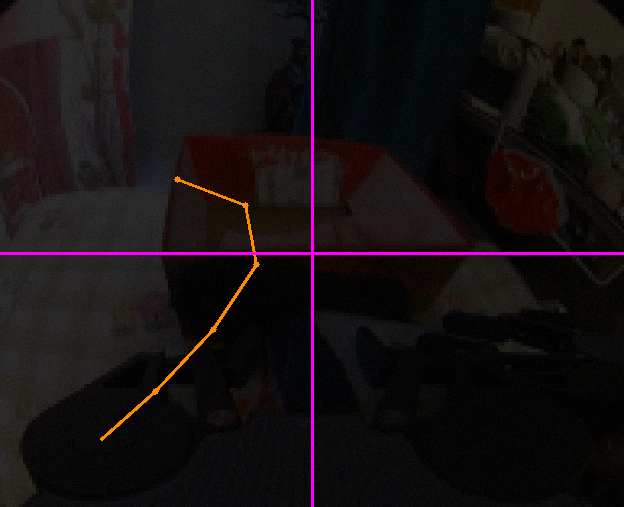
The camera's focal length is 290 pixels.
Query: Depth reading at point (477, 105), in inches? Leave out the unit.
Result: 17.4
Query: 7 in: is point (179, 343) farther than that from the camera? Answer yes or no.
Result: yes
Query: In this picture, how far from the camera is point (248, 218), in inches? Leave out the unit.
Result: 16.4
